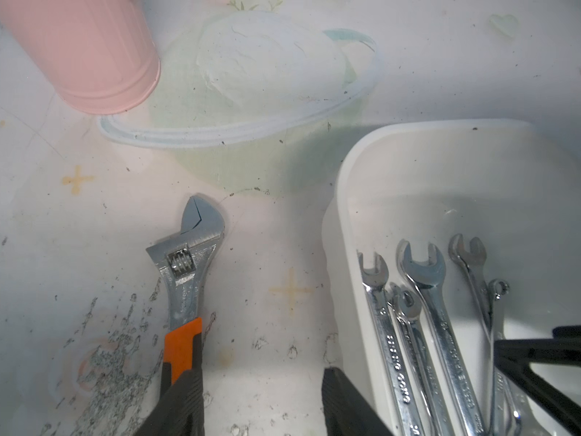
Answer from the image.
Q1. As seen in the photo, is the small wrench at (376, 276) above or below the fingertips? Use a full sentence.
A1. The small wrench at (376, 276) appears above the fingertips in the photo.

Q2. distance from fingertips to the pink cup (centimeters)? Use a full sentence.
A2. The distance separating the pink cup from the fingertips is 21 centimetres.

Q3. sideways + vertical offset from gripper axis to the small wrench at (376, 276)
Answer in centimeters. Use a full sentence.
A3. In the gripper's own frame, pointing the fingers straight at the small wrench at (376, 276) calls for a shift of 9 centimetres right and 2 centimetres down.

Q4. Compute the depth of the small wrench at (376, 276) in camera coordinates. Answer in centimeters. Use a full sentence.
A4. The range from the camera to the small wrench at (376, 276) is 18 centimetres.

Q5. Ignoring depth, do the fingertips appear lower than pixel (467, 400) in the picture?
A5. No.

